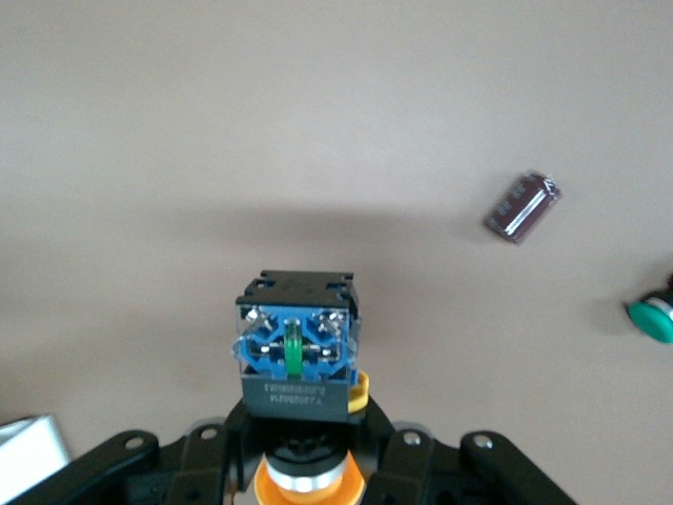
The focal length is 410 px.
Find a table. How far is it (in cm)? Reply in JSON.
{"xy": [210, 126], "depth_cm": 33.1}
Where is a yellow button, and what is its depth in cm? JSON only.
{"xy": [360, 394], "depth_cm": 13.9}
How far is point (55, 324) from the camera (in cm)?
36.9
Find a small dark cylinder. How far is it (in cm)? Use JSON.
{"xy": [523, 208], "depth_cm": 30.7}
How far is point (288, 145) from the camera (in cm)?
33.1
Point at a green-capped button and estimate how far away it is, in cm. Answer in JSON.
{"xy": [653, 317], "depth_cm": 31.8}
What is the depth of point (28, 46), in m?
0.327
